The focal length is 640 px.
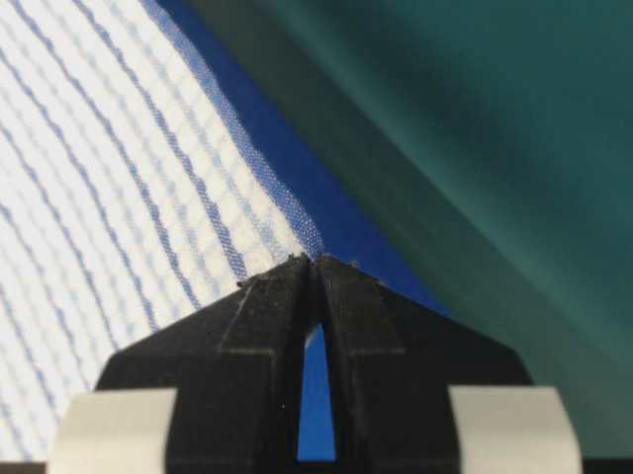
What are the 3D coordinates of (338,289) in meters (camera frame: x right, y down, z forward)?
(0.005, 0.008, 0.121)

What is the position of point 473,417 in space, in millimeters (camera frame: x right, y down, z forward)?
(19, 21, 78)

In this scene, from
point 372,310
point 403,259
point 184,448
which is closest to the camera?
point 184,448

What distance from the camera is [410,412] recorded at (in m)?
0.077

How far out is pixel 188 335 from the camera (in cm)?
9.4

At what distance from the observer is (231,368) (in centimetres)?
8.3

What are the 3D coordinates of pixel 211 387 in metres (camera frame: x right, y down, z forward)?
(-0.012, 0.017, 0.079)

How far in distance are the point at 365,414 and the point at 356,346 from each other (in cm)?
1.4

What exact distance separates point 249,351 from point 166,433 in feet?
0.056

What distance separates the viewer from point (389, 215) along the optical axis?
14.65 inches

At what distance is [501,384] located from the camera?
0.080 m

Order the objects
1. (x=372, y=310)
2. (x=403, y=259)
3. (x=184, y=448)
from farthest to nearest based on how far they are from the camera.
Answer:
1. (x=403, y=259)
2. (x=372, y=310)
3. (x=184, y=448)

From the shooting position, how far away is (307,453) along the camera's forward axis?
0.312m

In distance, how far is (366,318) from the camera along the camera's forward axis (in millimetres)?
104

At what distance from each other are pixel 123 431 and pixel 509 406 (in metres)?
0.047

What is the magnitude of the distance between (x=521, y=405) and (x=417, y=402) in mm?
13

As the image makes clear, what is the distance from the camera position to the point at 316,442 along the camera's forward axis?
0.314 meters

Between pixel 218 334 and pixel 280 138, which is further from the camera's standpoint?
pixel 280 138

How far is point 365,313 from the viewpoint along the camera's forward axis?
10.7 cm

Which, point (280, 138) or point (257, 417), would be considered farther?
point (280, 138)

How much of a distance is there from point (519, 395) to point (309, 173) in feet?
1.021

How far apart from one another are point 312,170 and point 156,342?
0.300 meters
